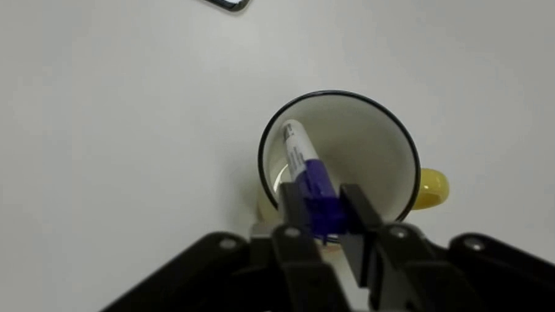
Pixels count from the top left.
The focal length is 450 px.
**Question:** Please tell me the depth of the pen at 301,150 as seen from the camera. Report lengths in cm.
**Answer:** 19.9 centimeters

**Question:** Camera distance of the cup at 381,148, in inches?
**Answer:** 9.9 inches

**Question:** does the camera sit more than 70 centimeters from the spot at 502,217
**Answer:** No

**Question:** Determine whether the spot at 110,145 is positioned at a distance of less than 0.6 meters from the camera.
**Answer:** Yes

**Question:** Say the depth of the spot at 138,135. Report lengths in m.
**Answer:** 0.353 meters

